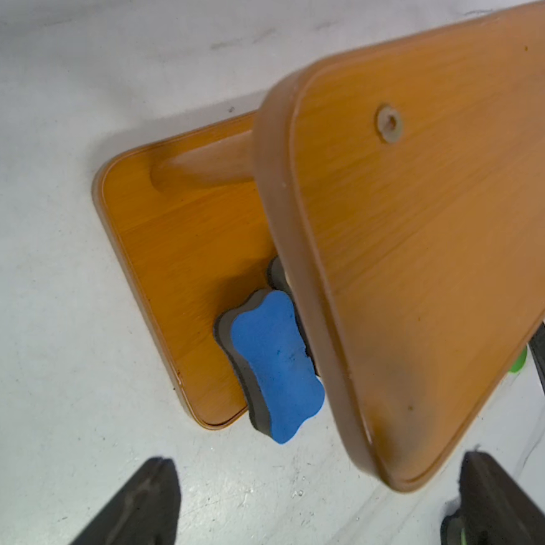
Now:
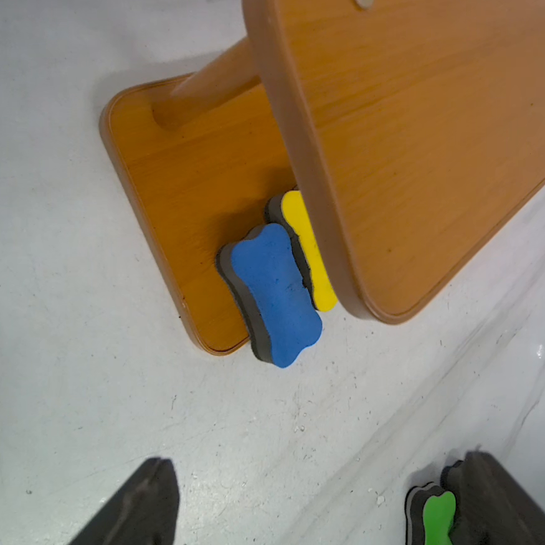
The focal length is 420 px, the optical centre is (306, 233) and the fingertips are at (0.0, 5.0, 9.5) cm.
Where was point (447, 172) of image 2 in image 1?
[473, 300]
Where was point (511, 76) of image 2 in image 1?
[542, 171]
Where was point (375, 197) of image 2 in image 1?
[396, 352]
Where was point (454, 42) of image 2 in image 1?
[485, 150]
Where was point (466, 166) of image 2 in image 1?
[493, 286]
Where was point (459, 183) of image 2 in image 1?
[486, 307]
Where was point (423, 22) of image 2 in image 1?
[453, 138]
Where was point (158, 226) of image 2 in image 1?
[153, 298]
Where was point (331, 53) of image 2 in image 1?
[352, 204]
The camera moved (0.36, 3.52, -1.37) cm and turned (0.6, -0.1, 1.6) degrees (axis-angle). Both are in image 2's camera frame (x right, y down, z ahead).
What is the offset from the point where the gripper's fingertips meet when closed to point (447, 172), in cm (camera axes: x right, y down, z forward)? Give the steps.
Same point in image 1: (473, 300)
Lens distortion: small
Without the rotation = (473, 300) rotated by (-0.6, 0.1, -1.6) degrees = (476, 300)
Parallax in y = 300 - 172 = 128 px
Pixels from centre = 300 - 233 = 67 px
Depth = (focal length * move down - pixels from centre * move ahead) / parallax = (420 * 3.52 - 67 * (-1.37)) / 128 = (1478.4 - (-91.79)) / 128 = 1570.19 / 128 = 12.3 cm
Right of the camera = (x - centre x) * depth / focal length = (447 - 306) * 12.3 / 420 = 4.1 cm
Down from the camera = (y - centre y) * depth / focal length = (172 - 233) * 12.3 / 420 = -1.8 cm
Offset = (right, down, depth) - fingertips = (4.1, -1.8, 12.3) - (0.0, 5.0, 9.5) = (4.1, -6.8, 2.8) cm
Is that point where the fingertips would close? no
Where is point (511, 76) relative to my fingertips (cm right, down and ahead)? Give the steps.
Same point in image 1: (542, 171)
Lens distortion: small
Without the rotation = (542, 171) rotated by (-0.6, 0.1, -1.6) degrees = (541, 169)
Parallax in y = 169 - 76 = 93 px
Pixels from centre = 169 - 233 = -64 px
Depth = (focal length * move down - pixels from centre * move ahead) / parallax = (420 * 3.52 - (-64) * (-1.37)) / 93 = (1478.4 - 87.68) / 93 = 1390.72 / 93 = 15.0 cm
Right of the camera: about 7.3 cm
Down from the camera: about -5.2 cm
Offset = (right, down, depth) - fingertips = (7.3, -5.2, 15.0) - (0.0, 5.0, 9.5) = (7.3, -10.2, 5.5) cm
Is that point where the fingertips would close? no
